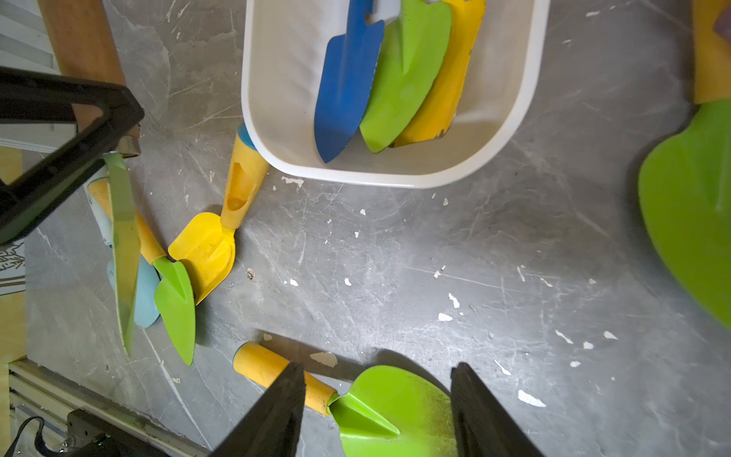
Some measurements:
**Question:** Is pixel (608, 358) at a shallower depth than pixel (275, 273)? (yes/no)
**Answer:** Yes.

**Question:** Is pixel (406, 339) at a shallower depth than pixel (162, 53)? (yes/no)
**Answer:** Yes.

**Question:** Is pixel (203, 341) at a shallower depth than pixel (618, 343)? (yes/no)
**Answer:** No.

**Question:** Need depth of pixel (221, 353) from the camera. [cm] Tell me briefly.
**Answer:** Roughly 26.7 cm.

